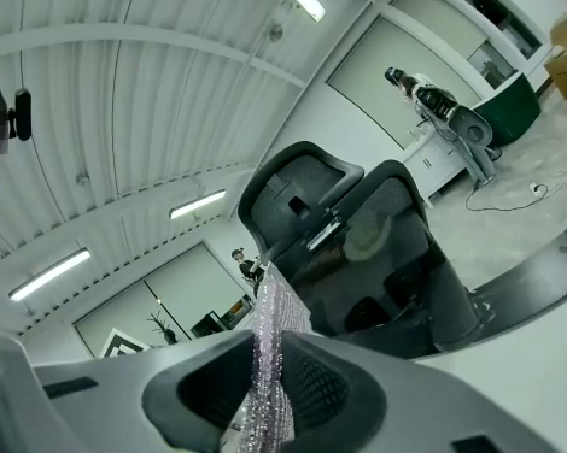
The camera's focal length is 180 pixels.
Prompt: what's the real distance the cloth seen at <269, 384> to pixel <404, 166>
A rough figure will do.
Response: Roughly 50 cm in a straight line.

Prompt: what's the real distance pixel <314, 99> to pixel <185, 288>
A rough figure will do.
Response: Roughly 463 cm in a straight line.

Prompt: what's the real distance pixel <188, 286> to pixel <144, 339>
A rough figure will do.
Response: Roughly 149 cm in a straight line.

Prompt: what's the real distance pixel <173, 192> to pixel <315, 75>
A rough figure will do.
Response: Roughly 307 cm in a straight line.

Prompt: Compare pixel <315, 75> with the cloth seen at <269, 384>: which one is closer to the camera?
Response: The cloth seen at <269, 384> is nearer.

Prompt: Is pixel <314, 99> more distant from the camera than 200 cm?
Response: yes

